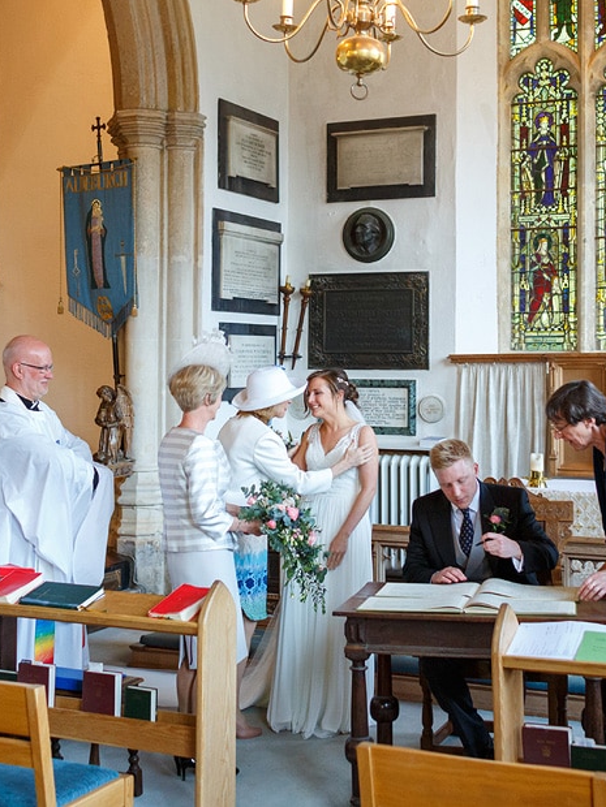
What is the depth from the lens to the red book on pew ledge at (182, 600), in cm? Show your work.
Opposite edges: (148, 614), (209, 589)
Actual size parallel to the image plane ≈ 18.4 cm
Size in pixels = √((209 − 148)² + (614 − 589)²) = 66 px
Focal length ≈ 1250 px
Depth = focal length × actual size ÷ size in pixels = 1250 × 18.4 ÷ 66 = 348.5 cm
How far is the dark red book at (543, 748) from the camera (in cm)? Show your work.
Opposite edges: (521, 745), (571, 745)
Actual size parallel to the image plane ≈ 11.6 cm
Size in pixels = 571 − 521 = 50 px
Depth = focal length × actual size ÷ size in pixels = 1250 × 11.6 ÷ 50 = 290.0 cm
